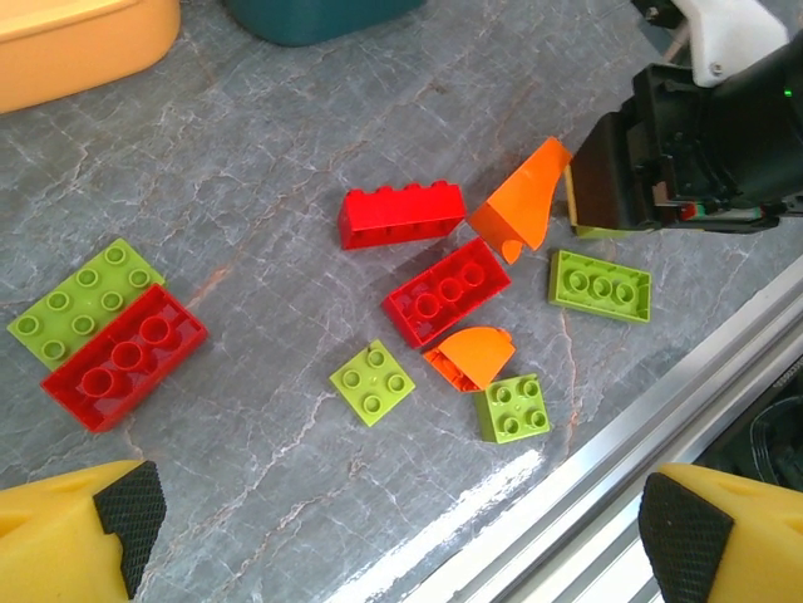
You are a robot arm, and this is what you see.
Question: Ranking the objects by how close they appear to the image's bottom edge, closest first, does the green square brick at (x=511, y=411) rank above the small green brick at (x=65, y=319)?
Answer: yes

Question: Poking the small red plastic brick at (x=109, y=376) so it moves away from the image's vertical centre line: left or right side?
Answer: right

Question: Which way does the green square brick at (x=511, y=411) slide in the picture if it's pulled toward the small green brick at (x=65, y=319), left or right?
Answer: left

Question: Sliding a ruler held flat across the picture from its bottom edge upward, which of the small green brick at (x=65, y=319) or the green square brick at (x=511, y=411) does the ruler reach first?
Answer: the green square brick

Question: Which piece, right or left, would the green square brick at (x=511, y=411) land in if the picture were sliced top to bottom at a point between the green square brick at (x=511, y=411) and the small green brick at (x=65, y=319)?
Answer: right

